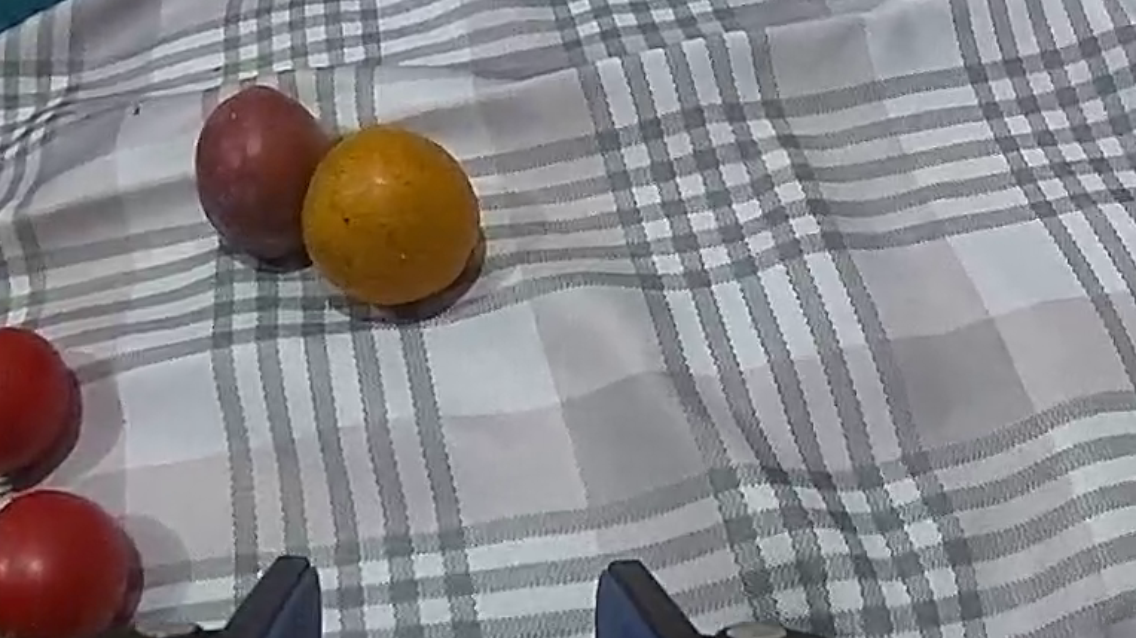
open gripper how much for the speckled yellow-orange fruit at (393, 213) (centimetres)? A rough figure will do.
Roughly 4 centimetres
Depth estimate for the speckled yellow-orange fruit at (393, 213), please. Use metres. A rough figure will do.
Roughly 0.23 metres
